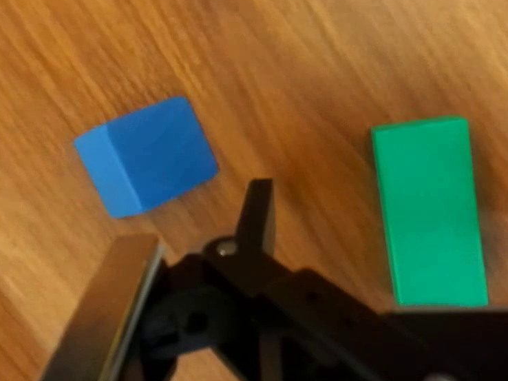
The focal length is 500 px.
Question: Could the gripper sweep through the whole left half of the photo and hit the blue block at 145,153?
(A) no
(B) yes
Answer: (B)

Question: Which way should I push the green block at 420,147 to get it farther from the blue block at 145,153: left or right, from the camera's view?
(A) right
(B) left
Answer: (A)

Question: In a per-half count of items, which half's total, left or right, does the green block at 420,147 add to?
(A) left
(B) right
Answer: (B)

